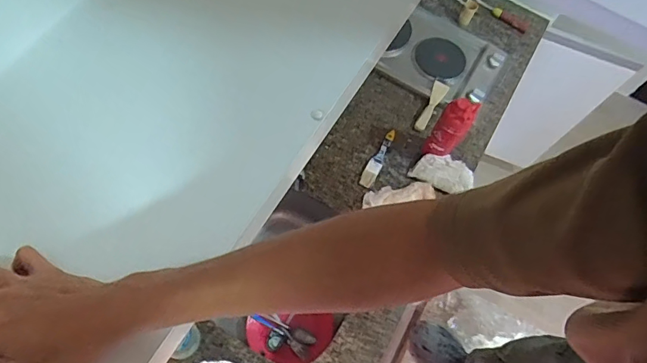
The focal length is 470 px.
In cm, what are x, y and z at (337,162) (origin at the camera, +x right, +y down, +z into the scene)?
(3.7, -5.0, 124.3)

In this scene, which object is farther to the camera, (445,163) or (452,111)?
(445,163)

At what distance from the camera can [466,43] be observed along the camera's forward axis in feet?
4.581

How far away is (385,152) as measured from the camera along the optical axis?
4.148 feet

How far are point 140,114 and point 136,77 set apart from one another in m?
0.048

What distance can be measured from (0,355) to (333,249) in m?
0.249

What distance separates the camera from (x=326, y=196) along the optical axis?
1.208 meters

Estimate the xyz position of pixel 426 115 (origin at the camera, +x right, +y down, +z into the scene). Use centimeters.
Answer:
(28.3, -18.1, 129.1)

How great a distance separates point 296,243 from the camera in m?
0.345

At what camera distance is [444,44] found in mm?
1387

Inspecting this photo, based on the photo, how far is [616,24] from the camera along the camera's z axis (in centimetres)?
61.9

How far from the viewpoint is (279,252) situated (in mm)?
345

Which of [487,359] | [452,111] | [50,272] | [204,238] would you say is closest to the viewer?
[50,272]

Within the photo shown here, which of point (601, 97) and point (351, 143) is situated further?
point (601, 97)

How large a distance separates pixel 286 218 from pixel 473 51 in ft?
2.428

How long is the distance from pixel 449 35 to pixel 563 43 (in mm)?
424

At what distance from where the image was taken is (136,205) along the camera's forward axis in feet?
2.091

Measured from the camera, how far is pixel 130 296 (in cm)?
35.2

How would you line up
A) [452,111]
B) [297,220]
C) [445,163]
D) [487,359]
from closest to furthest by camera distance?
1. [487,359]
2. [452,111]
3. [445,163]
4. [297,220]

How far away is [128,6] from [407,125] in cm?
92.2

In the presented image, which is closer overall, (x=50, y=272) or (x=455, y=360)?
(x=50, y=272)

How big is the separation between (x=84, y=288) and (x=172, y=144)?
0.952 ft

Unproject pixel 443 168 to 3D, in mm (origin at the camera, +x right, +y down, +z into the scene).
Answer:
(315, -35, 1232)
